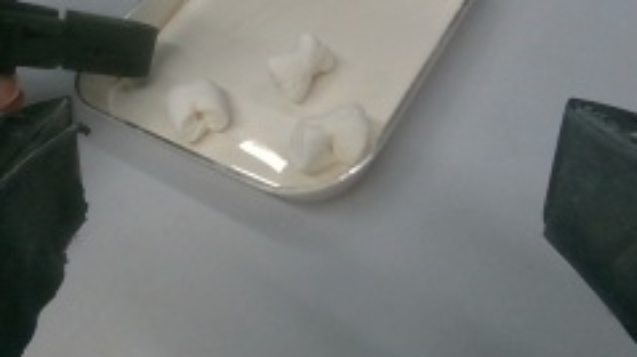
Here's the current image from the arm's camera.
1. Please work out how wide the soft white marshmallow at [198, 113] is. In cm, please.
2 cm
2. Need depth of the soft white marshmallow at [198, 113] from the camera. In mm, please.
238 mm
